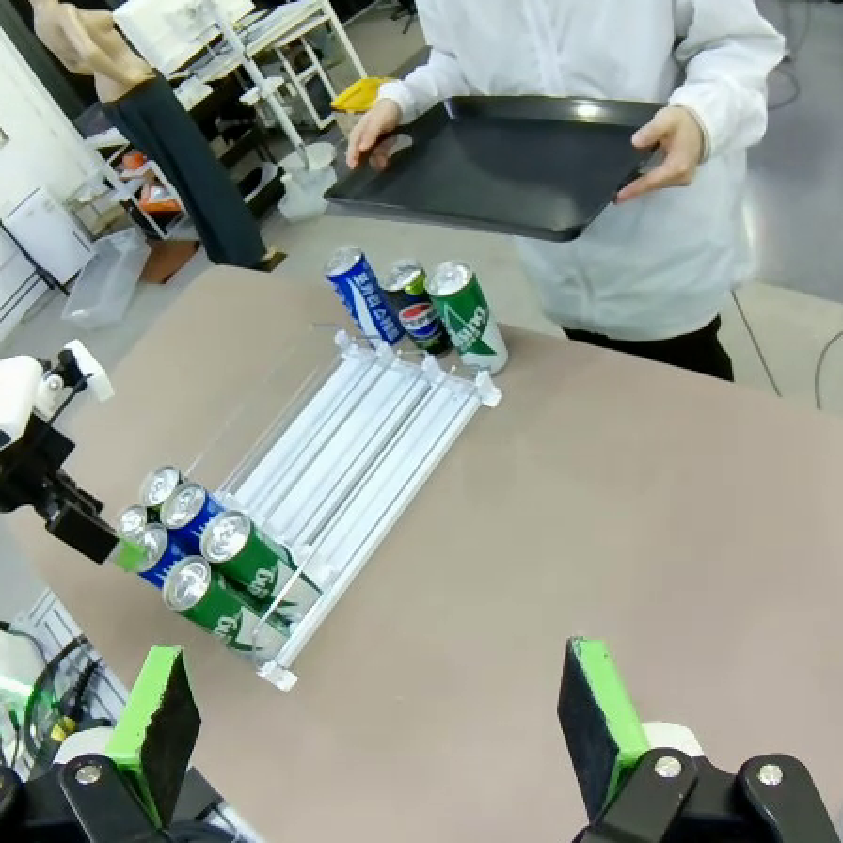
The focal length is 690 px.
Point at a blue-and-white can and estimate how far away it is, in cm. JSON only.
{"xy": [350, 275], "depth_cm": 77.2}
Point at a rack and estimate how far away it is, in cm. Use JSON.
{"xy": [326, 480], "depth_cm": 75.4}
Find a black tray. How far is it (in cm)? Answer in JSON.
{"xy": [531, 166], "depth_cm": 62.8}
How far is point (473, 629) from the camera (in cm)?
58.7
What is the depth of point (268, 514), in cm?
76.2
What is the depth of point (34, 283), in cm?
400.6
